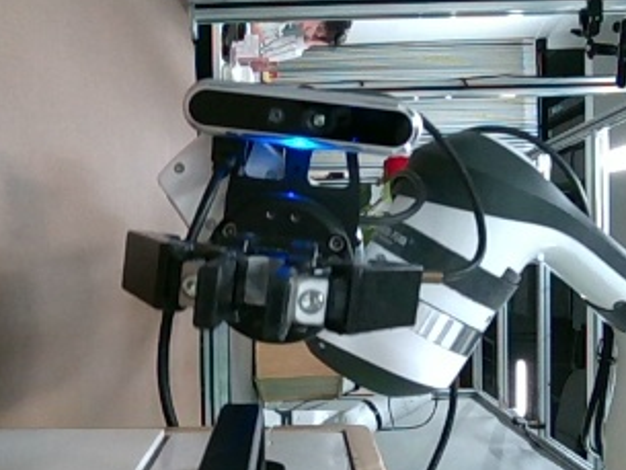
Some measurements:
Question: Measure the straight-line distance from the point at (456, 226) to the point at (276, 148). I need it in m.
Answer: 0.148 m

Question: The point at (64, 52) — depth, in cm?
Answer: 60.7 cm

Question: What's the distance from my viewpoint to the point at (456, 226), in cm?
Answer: 50.9 cm

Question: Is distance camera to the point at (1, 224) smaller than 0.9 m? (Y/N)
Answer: Y

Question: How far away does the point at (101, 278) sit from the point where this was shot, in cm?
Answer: 70.7 cm

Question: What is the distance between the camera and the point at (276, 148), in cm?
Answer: 41.8 cm

